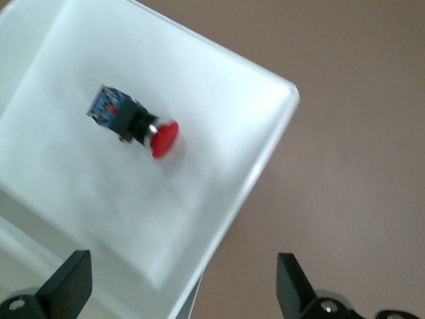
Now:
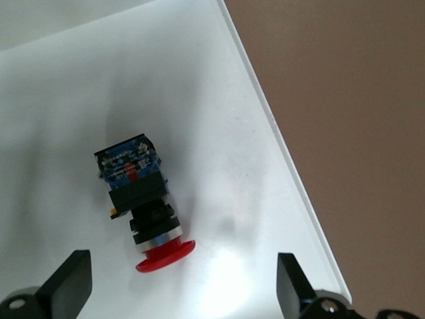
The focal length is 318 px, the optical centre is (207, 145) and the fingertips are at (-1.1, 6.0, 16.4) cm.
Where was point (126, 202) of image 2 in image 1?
[121, 126]
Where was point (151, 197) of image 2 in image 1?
[131, 113]
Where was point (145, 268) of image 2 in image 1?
[158, 154]
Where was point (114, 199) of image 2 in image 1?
[115, 129]
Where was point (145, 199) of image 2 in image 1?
[128, 117]
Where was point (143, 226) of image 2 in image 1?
[138, 131]
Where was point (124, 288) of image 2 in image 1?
[163, 178]
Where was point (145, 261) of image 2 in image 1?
[154, 151]
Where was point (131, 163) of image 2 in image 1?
[109, 105]
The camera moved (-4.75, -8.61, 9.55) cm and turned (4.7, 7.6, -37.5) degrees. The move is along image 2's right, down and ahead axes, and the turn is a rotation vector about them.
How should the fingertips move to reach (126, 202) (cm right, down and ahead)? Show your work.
Same point in image 1: (121, 126)
Lens distortion: small
Without the rotation = (121, 126) rotated by (-4.7, -7.6, 37.5) degrees = (100, 86)
Shift in y = 86 - 202 = -116 px
Pixels from centre = 86 - 145 = -59 px
Depth = (focal length * move down - pixels from centre * move ahead) / shift = (318 * (-8.61) - (-59) * 9.55) / (-116) = (-2737.98 - (-563.45)) / (-116) = -2174.53 / (-116) = 18.7 cm
Right of the camera = (x - centre x) * depth / focal length = (126 - 207) * 18.7 / 318 = -4.8 cm
Down from the camera = (y - centre y) * depth / focal length = (202 - 145) * 18.7 / 318 = 3.4 cm
From the fingertips = (right, down, depth) - fingertips = (-4.8, 3.4, 18.7) - (-1.1, 6.0, 16.4) = (-3.7, -2.6, 2.3) cm
Is that point where the fingertips would close? no
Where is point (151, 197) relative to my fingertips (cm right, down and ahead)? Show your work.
Same point in image 1: (131, 113)
Lens distortion: small
Without the rotation = (131, 113) rotated by (-4.7, -7.6, 37.5) degrees = (117, 83)
Shift in y = 83 - 197 = -114 px
Pixels from centre = 83 - 145 = -62 px
Depth = (focal length * move down - pixels from centre * move ahead) / shift = (318 * (-8.61) - (-62) * 9.55) / (-114) = (-2737.98 - (-592.1)) / (-114) = -2145.88 / (-114) = 18.8 cm
Right of the camera = (x - centre x) * depth / focal length = (151 - 207) * 18.8 / 318 = -3.3 cm
Down from the camera = (y - centre y) * depth / focal length = (197 - 145) * 18.8 / 318 = 3.1 cm
From the fingertips = (right, down, depth) - fingertips = (-3.3, 3.1, 18.8) - (-1.1, 6.0, 16.4) = (-2.2, -2.9, 2.4) cm
Is that point where the fingertips would close? no
